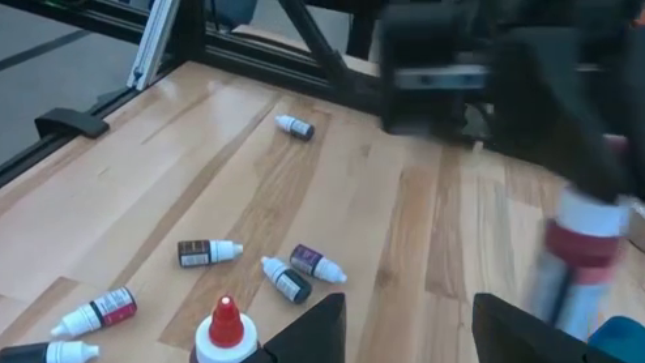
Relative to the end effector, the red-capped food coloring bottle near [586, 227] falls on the right.
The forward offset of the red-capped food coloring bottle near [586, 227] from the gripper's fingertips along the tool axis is 7 cm.
